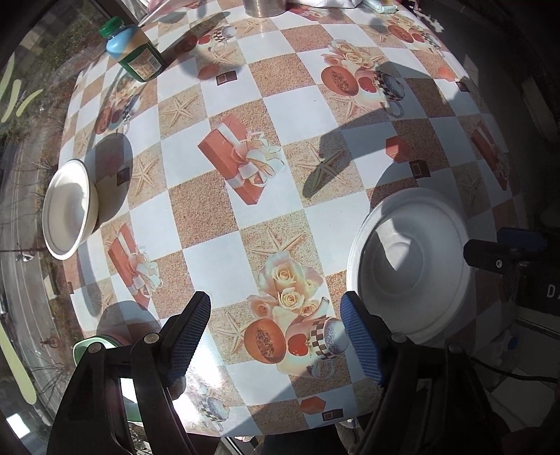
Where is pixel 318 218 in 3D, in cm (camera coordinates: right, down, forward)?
(4.0, -1.8, 19.7)

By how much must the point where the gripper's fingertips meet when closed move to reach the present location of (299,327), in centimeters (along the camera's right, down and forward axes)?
(2.3, 5.2, 6.8)

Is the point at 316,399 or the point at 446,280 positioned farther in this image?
the point at 316,399

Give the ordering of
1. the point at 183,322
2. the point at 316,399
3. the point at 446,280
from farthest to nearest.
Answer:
the point at 316,399 → the point at 446,280 → the point at 183,322

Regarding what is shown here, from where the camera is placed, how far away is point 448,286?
0.152 meters

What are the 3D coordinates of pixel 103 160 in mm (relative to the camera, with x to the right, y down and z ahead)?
(-245, -111, 220)

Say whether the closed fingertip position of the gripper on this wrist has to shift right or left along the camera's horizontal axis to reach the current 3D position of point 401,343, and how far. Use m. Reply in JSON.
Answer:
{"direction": "right", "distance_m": 0.048}

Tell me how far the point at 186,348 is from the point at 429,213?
203 millimetres

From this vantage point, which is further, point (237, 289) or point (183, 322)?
point (237, 289)

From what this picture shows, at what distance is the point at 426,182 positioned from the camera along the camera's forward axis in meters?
0.186

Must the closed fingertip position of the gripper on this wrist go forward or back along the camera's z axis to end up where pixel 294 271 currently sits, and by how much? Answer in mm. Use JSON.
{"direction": "forward", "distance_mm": 69}

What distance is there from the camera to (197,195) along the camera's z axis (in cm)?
20.6

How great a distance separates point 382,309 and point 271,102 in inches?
9.33

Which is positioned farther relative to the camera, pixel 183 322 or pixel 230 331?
pixel 230 331

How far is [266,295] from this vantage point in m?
0.201

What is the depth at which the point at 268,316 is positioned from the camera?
0.660ft

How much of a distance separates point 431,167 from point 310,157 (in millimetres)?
139

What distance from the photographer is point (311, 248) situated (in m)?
0.198

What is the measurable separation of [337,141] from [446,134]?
0.152 m

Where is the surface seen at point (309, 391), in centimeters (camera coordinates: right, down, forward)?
(3.8, 17.1, 19.5)

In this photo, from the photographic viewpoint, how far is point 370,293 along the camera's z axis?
0.178m

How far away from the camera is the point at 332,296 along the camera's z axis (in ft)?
0.644

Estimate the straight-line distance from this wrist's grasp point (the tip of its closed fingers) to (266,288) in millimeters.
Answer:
72

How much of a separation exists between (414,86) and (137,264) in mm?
411

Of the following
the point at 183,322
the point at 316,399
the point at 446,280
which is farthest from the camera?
the point at 316,399

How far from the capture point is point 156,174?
0.211 m

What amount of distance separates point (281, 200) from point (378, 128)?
13.3 cm
